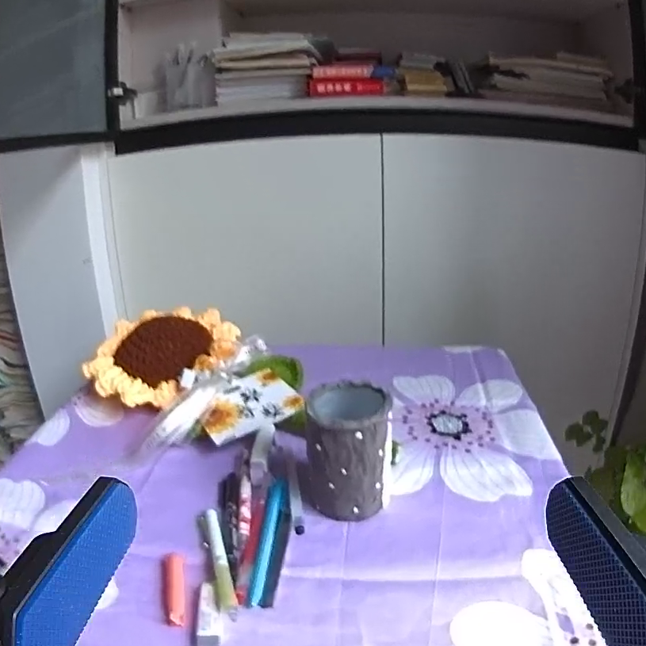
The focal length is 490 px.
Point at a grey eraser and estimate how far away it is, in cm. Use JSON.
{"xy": [210, 626], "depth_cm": 27.2}
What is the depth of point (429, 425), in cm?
52.0
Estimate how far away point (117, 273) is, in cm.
90.3
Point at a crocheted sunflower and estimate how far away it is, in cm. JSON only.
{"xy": [165, 355], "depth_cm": 55.2}
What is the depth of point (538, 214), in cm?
83.0
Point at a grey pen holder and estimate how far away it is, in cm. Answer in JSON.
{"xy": [349, 450], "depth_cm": 35.8}
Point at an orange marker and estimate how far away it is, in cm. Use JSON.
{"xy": [174, 589], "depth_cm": 30.0}
